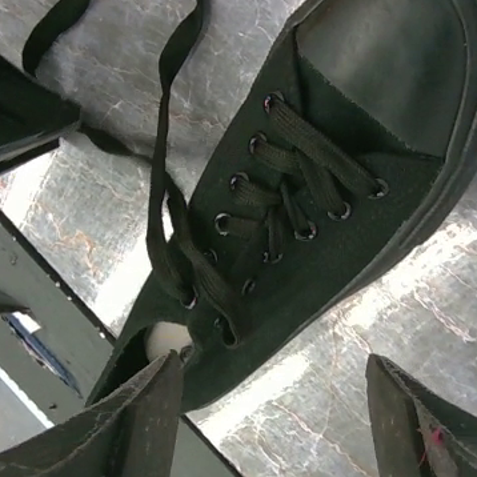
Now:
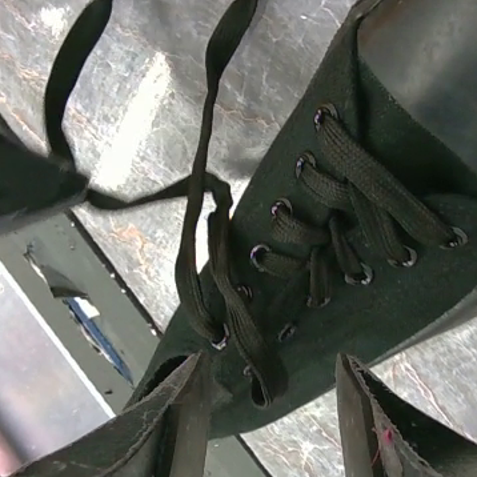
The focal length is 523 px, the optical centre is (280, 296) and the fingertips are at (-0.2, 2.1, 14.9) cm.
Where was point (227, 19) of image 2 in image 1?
[176, 36]
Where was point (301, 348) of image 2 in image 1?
[258, 306]
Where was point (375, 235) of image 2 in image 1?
[319, 191]
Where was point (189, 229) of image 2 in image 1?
[156, 207]
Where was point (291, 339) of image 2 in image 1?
[252, 294]
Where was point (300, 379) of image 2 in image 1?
[258, 336]
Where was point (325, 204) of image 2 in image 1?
[278, 170]
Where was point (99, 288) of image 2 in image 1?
[42, 300]
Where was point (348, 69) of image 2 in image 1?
[291, 62]
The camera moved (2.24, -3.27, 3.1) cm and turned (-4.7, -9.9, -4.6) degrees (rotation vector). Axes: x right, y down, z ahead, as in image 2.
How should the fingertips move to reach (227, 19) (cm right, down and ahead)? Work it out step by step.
Same point in image 1: (176, 36)
Lens distortion: small
With the camera's turn undone = (176, 36) rotated by (4.7, 9.9, 4.6) degrees = (288, -19)
Disparity in x = 288 - 227 = 61 px
Pixels from centre = 288 - 280 = 8 px
Depth = (focal length * move right - pixels from centre * move ahead) / disparity = (523 * 2.24 - 8 * 3.1) / 61 = (1171.52 - 24.8) / 61 = 1146.72 / 61 = 18.8 cm
Right of the camera = (x - centre x) * depth / focal length = (227 - 280) * 18.8 / 523 = -1.9 cm
Down from the camera = (y - centre y) * depth / focal length = (19 - 296) * 18.8 / 523 = -10.0 cm
From the fingertips = (right, down, depth) - fingertips = (-1.9, -10.0, 18.8) - (-0.2, 2.1, 14.9) = (-1.7, -12.1, 3.9) cm
Would closing now pinch that exact spot? no
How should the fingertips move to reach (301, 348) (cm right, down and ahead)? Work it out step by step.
Same point in image 1: (258, 306)
Lens distortion: small
With the camera's turn undone = (258, 306) rotated by (4.7, 9.9, 4.6) degrees = (350, 265)
Disparity in y = 265 - 348 = -83 px
Pixels from centre = 265 - 296 = -31 px
Depth = (focal length * move down - pixels from centre * move ahead) / disparity = (523 * (-3.27) - (-31) * 3.1) / (-83) = (-1710.21 - (-96.1)) / (-83) = -1614.11 / (-83) = 19.4 cm
Right of the camera = (x - centre x) * depth / focal length = (301 - 280) * 19.4 / 523 = 0.8 cm
Down from the camera = (y - centre y) * depth / focal length = (348 - 296) * 19.4 / 523 = 1.9 cm
From the fingertips = (right, down, depth) - fingertips = (0.8, 1.9, 19.4) - (-0.2, 2.1, 14.9) = (1.0, -0.2, 4.5) cm
Would closing now pinch that exact spot? no
